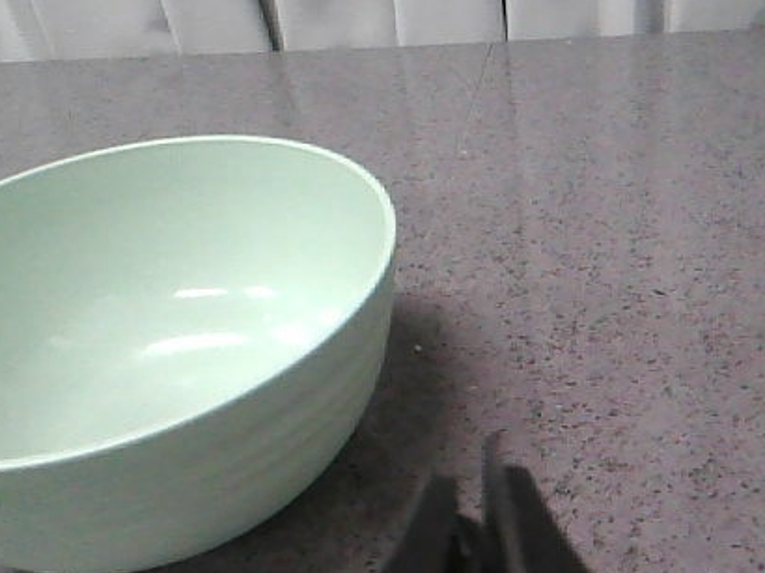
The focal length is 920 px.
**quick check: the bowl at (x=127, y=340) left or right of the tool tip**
Pretty sure it's left.

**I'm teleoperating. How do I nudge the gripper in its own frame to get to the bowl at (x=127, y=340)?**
Move 151mm to the left, 91mm down and 272mm forward.

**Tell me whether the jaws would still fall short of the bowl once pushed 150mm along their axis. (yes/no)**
Yes

